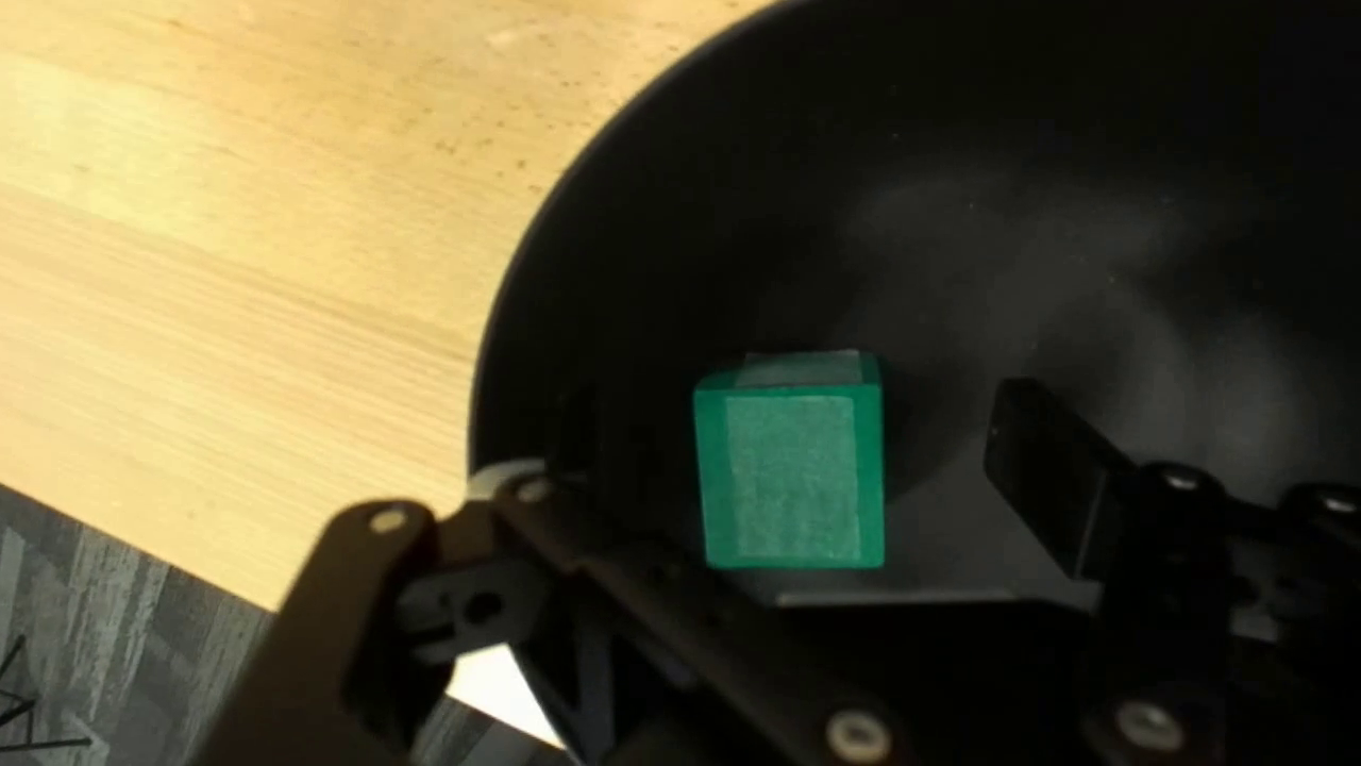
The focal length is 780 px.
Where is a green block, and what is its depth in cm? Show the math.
Location: (790, 481)
Edge pixels: (787, 354), (791, 569)
Size in the image = √((791 - 787)² + (569 - 354)²) = 215 px
Physical size ≈ 4.6 cm
Depth = focal length · physical size / size in the image = 780 · 4.6 / 215 = 16.7 cm
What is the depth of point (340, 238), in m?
0.222
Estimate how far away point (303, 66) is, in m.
0.209
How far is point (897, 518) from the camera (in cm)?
18.5
